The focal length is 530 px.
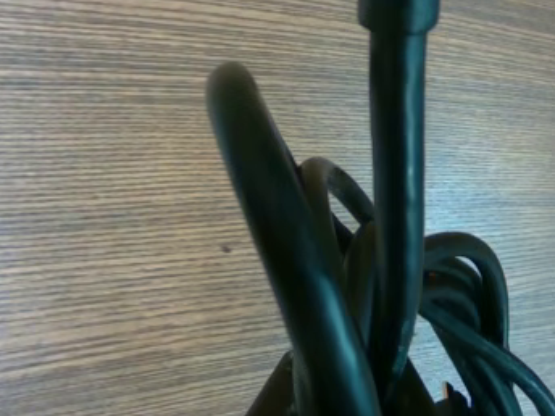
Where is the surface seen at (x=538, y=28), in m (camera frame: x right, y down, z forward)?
(0.147, -0.102, 0.276)

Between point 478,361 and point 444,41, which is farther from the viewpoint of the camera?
point 444,41

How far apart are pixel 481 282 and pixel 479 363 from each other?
21 mm

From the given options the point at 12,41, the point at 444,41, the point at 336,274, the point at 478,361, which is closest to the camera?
the point at 336,274

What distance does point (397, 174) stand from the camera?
0.226 feet

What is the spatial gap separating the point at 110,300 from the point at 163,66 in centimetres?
9.3

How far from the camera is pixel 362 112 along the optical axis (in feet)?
0.79

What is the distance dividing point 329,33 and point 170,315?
0.459 feet

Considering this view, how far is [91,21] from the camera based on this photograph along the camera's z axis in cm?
20.1

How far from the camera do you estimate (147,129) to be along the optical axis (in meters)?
0.21

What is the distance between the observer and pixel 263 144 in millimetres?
65

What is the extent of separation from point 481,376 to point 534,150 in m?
0.19

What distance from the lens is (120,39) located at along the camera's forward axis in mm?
205

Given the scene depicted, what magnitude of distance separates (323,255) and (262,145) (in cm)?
1.5

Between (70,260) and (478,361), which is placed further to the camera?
(70,260)

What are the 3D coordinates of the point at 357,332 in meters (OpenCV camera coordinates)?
(0.010, 0.016, 0.067)

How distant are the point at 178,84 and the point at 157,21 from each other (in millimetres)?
25

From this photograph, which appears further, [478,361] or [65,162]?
[65,162]

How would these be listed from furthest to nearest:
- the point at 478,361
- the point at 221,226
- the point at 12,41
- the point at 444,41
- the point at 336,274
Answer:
the point at 444,41 → the point at 221,226 → the point at 12,41 → the point at 478,361 → the point at 336,274

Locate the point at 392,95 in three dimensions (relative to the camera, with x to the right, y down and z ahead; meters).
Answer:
(0.015, -0.014, 0.065)

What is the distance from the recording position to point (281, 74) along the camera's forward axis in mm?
228

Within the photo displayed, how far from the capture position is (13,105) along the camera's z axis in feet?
0.64

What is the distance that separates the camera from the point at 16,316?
0.20m
